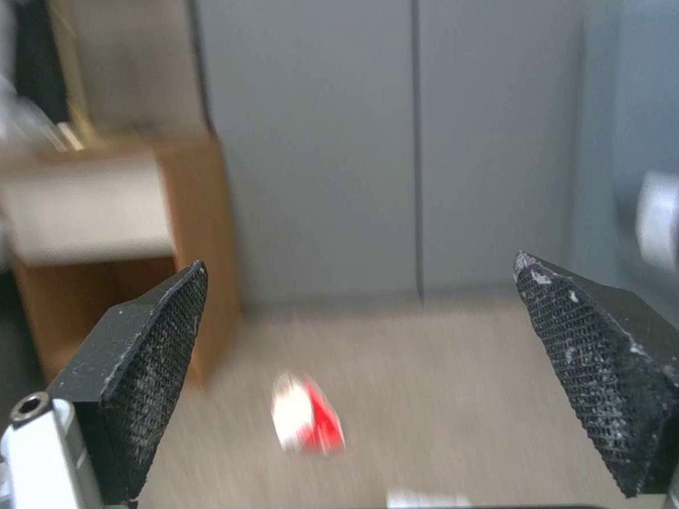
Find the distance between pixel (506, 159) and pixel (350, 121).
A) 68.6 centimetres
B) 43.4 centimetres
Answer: B
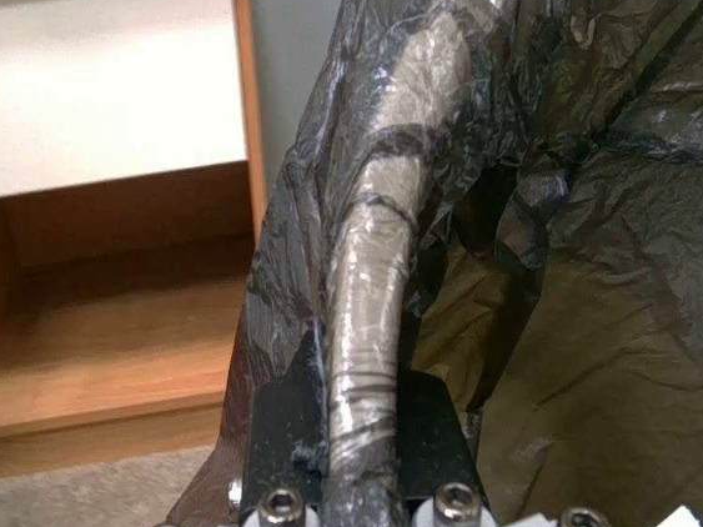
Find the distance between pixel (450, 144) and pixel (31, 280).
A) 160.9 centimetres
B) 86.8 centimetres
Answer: B
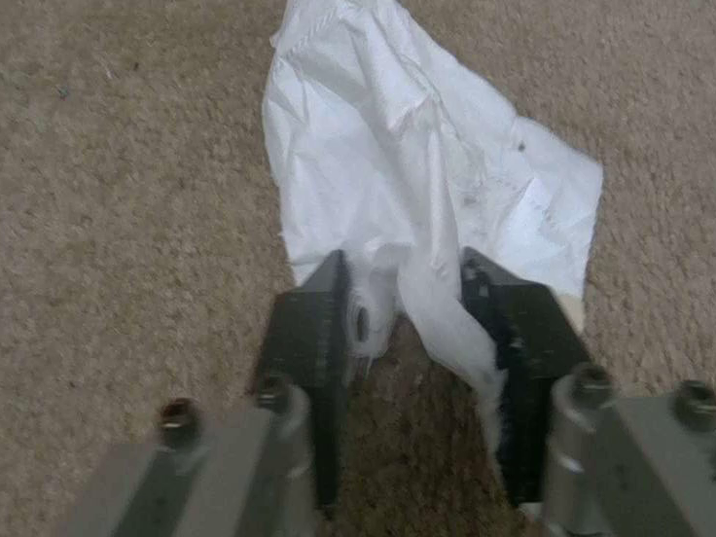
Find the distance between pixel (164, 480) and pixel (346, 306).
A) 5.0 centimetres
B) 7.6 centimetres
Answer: A
